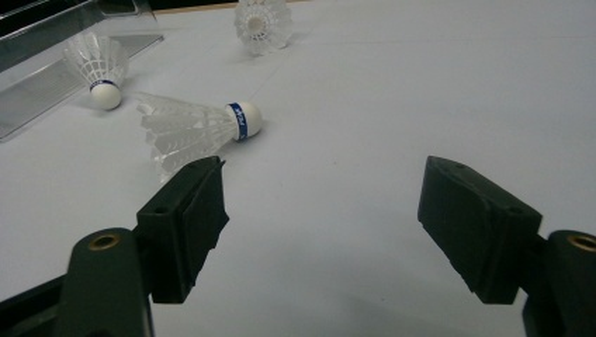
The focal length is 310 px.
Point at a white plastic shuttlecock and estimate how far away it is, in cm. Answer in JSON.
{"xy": [263, 16], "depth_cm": 33.0}
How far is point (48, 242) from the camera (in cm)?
18.7
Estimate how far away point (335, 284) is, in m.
0.13
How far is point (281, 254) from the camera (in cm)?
14.9
